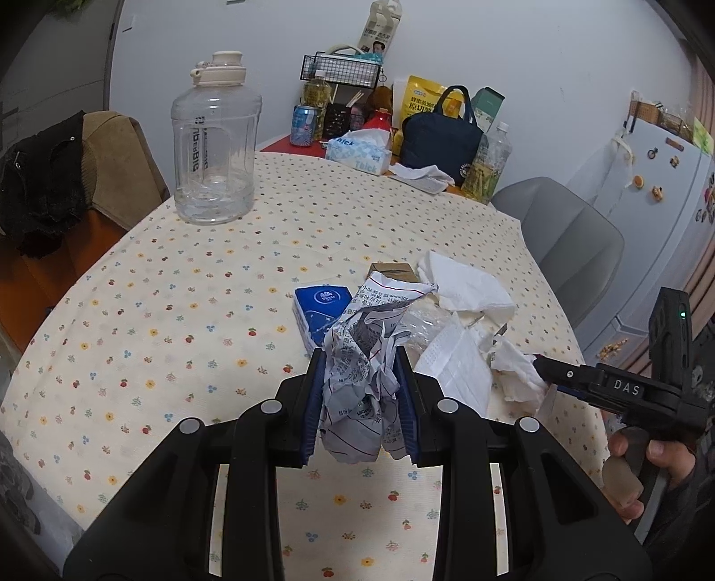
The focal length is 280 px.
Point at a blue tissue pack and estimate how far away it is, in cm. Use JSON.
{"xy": [316, 305], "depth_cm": 23.6}
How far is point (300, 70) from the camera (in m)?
0.795
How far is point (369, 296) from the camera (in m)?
0.115
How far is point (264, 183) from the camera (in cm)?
44.5
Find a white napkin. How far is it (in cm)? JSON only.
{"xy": [465, 287], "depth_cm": 29.0}
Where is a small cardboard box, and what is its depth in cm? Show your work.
Pixel: (401, 271)
Endpoints: (370, 268), (415, 273)
Size in the image = √((415 − 370)² + (273 − 268)²) = 45 px
True size ≈ 5.0 cm
Depth = focal length × true size / size in the image = 280 × 5.0 / 45 = 31.1 cm
